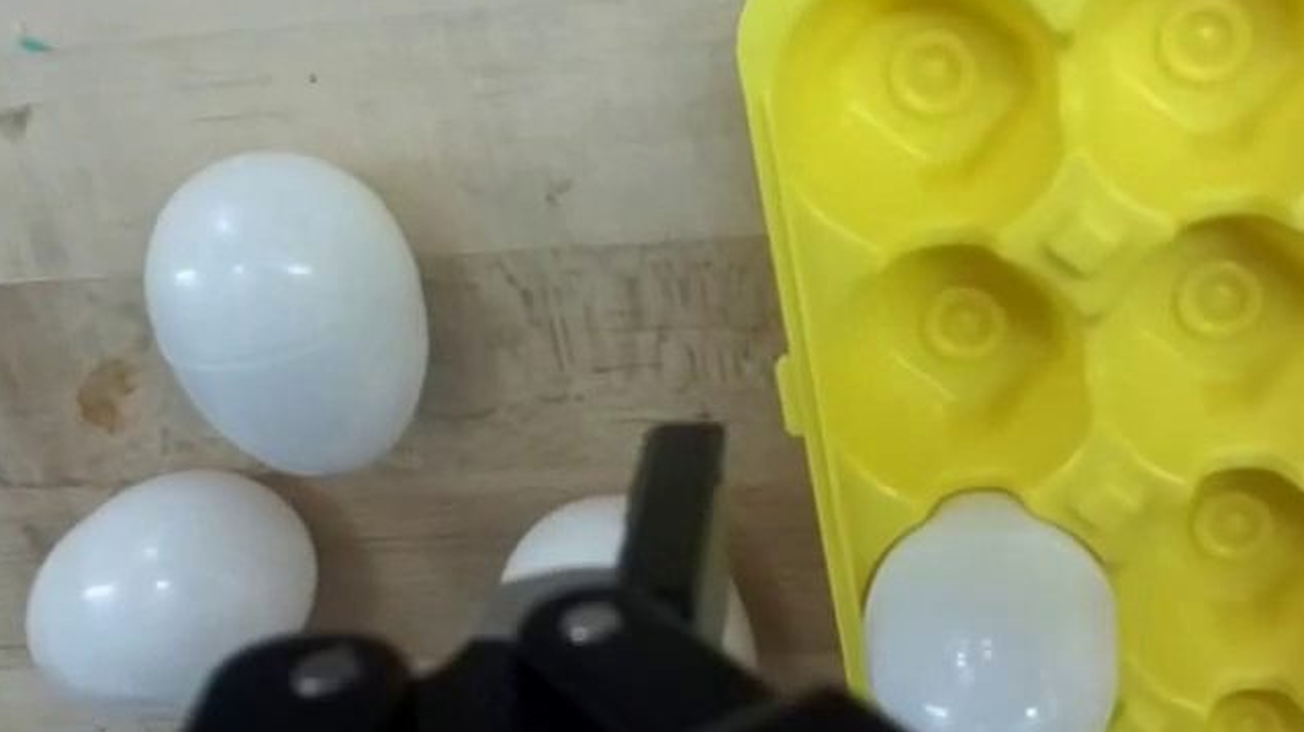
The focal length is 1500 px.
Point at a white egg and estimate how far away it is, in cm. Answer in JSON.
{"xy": [285, 299], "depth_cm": 25.3}
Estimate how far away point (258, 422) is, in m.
0.262
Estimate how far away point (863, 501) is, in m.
0.265
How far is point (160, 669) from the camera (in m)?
0.287
